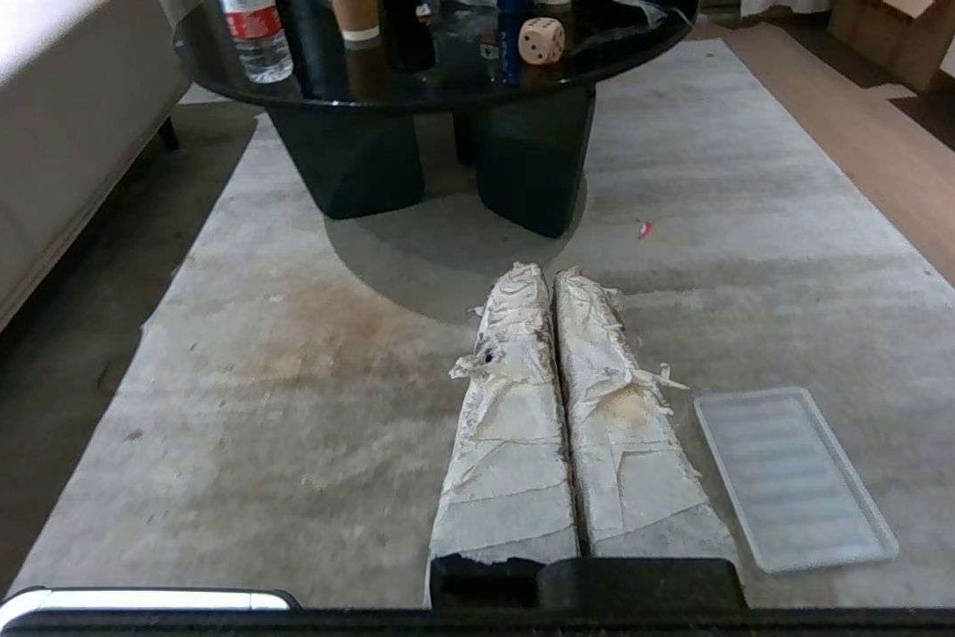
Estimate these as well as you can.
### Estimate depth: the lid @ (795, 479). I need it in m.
Approximately 0.799 metres

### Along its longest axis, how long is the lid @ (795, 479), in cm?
Approximately 27.1 centimetres

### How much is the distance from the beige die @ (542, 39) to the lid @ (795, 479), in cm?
Approximately 70.5 centimetres

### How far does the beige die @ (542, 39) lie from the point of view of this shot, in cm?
Approximately 76.6 centimetres

